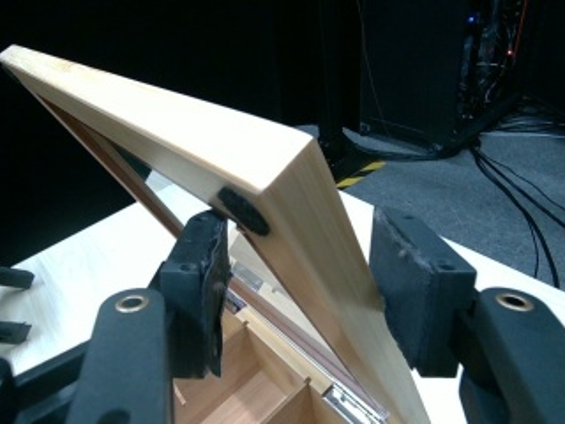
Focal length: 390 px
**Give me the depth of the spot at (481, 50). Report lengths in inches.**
66.3 in

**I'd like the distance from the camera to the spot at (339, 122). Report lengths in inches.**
65.9 in

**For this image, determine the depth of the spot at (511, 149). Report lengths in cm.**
168.1 cm

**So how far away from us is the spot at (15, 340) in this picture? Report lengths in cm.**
40.1 cm

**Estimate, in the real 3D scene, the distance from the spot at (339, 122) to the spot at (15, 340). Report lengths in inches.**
58.2 in

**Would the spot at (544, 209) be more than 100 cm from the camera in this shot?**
yes

